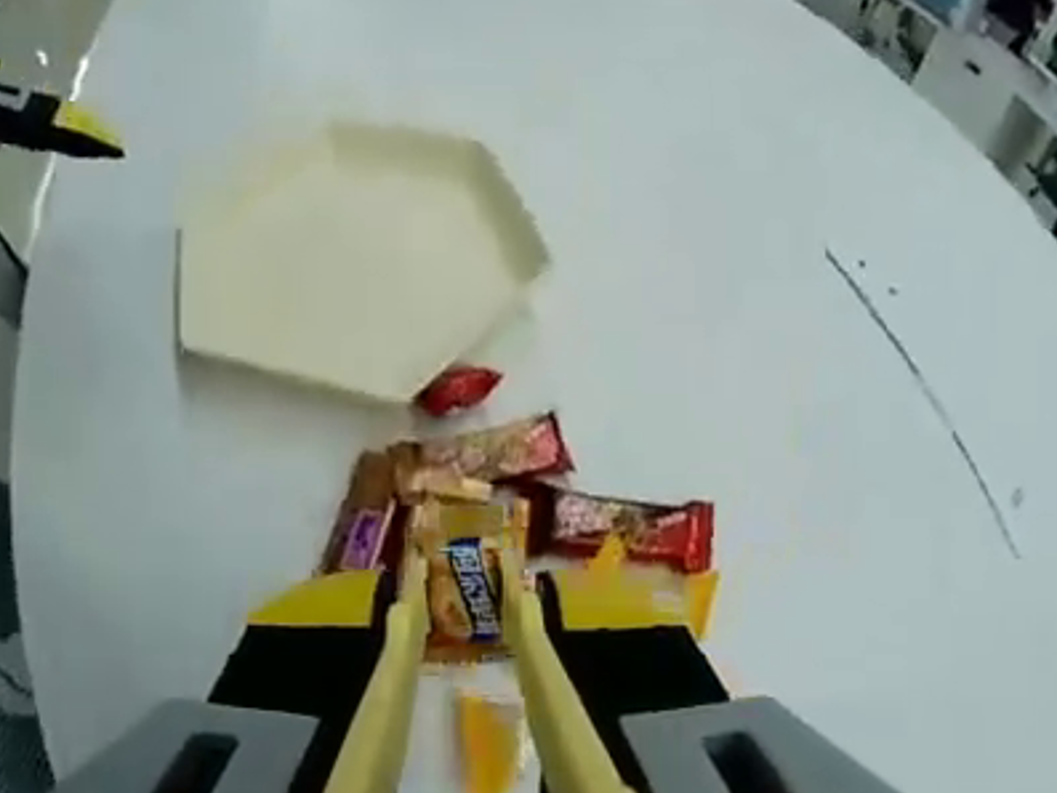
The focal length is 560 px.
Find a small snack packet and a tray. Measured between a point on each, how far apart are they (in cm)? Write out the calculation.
Small snack packet: pixel (525, 448), depth ≈ 25.6 cm
Tray: pixel (366, 248), depth ≈ 33.4 cm
Offset across the image ≈ 13.6 cm
Depth offset = 33.4 - 25.6 = 7.8 cm
Straight-line distance = sqrt(offset across the image^2 + depth offset^2) = sqrt(13.6^2 + 7.8^2) = 15.7 cm
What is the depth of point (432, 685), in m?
0.20
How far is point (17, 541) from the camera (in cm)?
20.7
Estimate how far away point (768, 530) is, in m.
0.25
